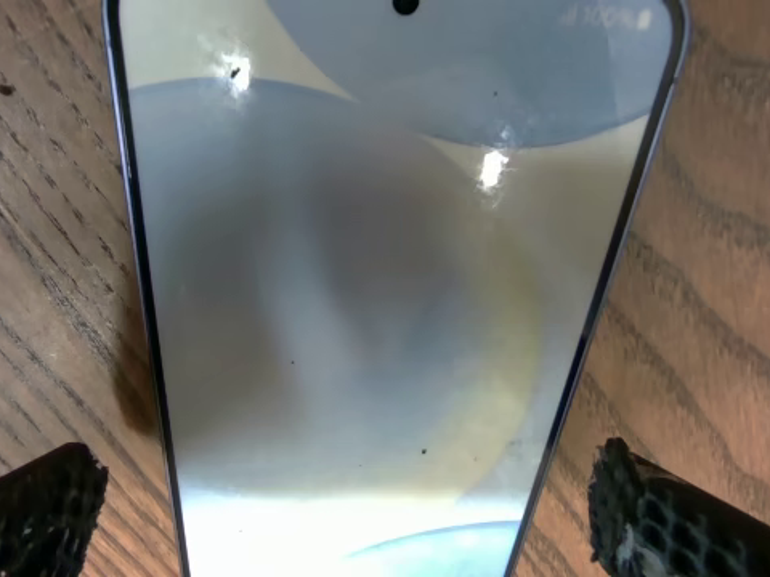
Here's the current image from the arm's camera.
How much should the end effector move right or left, up or down, and forward or back to get to the phone?
(a) right: 0.2 inches; down: 2.3 inches; forward: 0.1 inches
(b) right: 0.2 inches; up: 2.3 inches; forward: 0.1 inches
-> b
